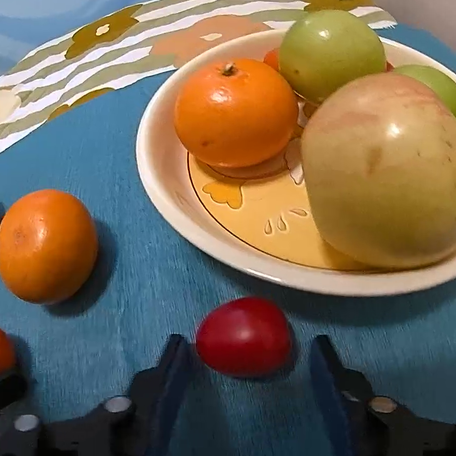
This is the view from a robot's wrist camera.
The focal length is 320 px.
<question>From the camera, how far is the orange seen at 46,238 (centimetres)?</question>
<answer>Looks like 11.9 centimetres.</answer>
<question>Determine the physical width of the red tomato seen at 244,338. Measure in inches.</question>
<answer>It measures about 1.3 inches.</answer>
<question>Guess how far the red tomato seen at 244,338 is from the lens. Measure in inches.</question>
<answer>Looks like 4.2 inches.</answer>
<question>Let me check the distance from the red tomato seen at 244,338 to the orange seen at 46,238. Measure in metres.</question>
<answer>0.095 metres or so.</answer>
